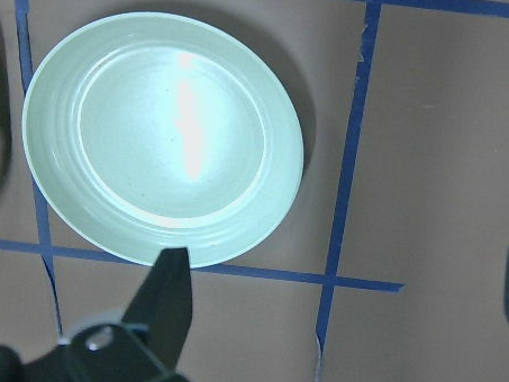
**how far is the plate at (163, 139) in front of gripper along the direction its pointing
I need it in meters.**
0.226 m.

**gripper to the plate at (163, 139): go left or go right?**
Left.

